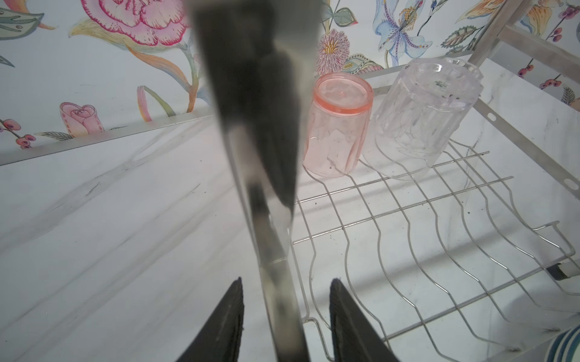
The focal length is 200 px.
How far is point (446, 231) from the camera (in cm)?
25.1
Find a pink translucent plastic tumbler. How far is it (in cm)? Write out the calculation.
Pixel: (335, 131)
Opposite edges: (309, 120), (367, 131)
Size in pixels = sqrt((367 - 309)^2 + (131 - 120)^2) = 59 px
Actual size ≈ 5.4 cm
Depth = focal length * actual size / size in pixels = 200 * 5.4 / 59 = 18.3 cm
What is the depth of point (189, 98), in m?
0.367
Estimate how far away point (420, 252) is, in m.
0.236
